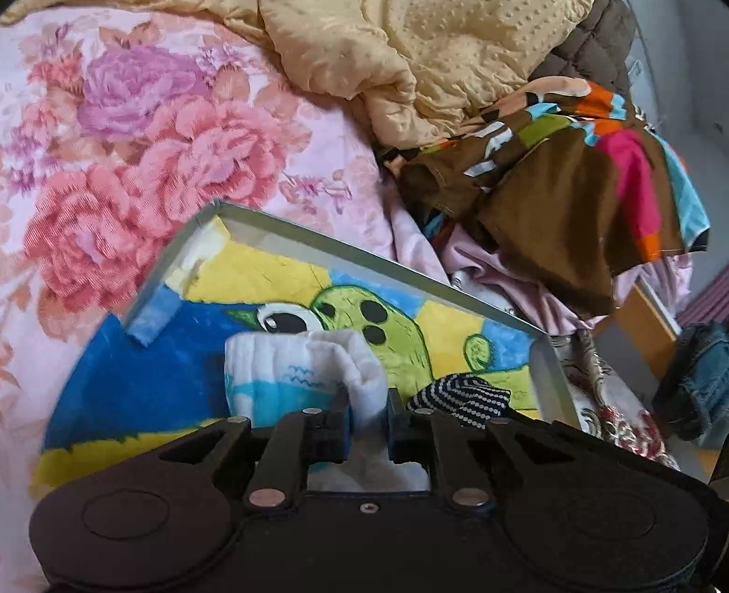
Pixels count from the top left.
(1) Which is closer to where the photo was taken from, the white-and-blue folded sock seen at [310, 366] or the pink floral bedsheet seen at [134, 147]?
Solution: the white-and-blue folded sock
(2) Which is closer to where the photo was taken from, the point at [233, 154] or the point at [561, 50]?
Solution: the point at [233, 154]
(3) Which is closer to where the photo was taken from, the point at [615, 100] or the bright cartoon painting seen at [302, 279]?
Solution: the bright cartoon painting seen at [302, 279]
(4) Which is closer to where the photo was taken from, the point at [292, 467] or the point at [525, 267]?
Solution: the point at [292, 467]
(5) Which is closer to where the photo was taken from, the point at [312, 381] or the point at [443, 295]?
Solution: the point at [312, 381]
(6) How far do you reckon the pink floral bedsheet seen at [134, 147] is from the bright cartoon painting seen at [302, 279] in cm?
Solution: approximately 19.0 centimeters
